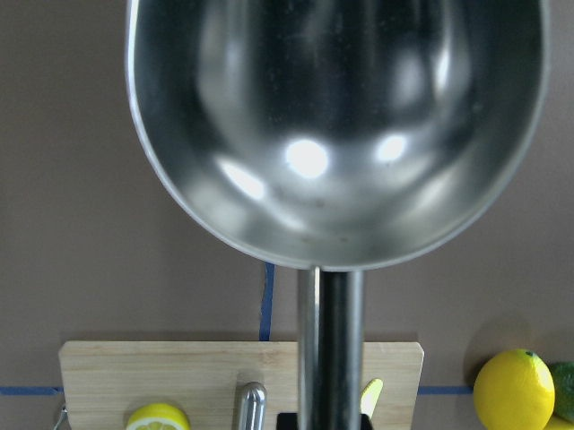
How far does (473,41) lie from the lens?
0.121m

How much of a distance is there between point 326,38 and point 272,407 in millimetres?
355

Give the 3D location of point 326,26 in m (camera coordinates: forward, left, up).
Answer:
(0.130, -0.012, 0.059)

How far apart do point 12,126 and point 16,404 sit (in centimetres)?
26.6

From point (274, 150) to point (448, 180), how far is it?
51mm

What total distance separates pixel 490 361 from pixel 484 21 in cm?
37.3

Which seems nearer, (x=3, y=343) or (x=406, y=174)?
(x=406, y=174)

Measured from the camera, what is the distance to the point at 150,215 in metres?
0.341

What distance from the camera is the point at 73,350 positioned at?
0.364 meters

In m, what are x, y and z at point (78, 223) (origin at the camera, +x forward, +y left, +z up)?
(0.339, 0.171, -0.008)

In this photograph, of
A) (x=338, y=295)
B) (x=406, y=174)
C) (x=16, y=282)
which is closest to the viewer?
(x=338, y=295)

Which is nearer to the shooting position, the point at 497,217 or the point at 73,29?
the point at 73,29

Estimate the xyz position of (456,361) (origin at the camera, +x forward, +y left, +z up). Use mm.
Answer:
(413, -167, -148)

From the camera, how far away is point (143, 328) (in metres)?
0.376

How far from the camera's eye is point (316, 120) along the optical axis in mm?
132

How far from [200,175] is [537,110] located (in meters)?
0.092

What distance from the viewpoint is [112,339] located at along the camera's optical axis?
1.236 ft

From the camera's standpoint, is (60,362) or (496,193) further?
(60,362)

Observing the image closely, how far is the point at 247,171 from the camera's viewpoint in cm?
12.0

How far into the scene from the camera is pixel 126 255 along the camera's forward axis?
1.153 ft

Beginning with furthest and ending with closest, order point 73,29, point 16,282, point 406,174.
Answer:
point 16,282 → point 73,29 → point 406,174

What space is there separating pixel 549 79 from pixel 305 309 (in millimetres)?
332

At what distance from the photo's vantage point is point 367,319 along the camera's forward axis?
0.390 m
